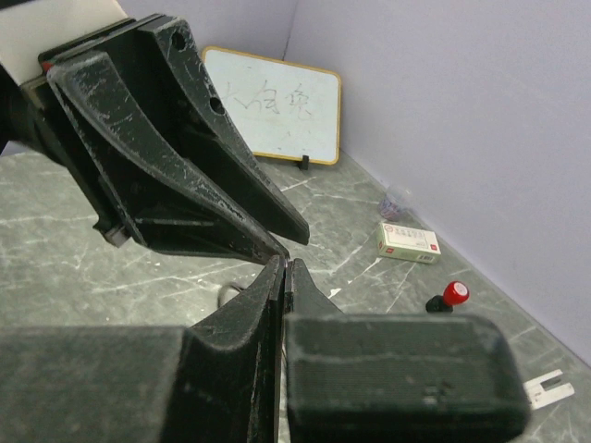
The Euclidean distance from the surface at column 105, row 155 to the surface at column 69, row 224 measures 0.487 meters.
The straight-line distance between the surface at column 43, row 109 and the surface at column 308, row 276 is 0.115 meters.
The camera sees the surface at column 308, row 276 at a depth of 0.116 meters.
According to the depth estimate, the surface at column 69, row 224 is 0.550 meters from the camera.
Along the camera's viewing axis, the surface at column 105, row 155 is 0.143 meters out.
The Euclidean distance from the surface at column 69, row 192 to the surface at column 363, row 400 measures 0.671 meters.
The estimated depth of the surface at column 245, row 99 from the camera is 0.736 meters.
